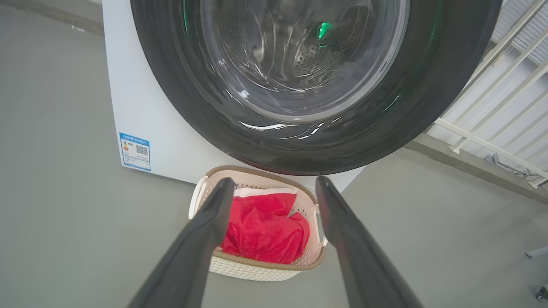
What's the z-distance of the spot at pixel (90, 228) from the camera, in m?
0.416 meters.
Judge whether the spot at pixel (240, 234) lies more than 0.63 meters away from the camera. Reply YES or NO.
NO.
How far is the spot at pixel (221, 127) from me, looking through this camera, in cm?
45.0 centimeters.
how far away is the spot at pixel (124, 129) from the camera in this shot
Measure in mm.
476 millimeters.
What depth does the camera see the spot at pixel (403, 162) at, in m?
1.320 meters.
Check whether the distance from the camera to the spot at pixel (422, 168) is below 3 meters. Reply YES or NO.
YES.
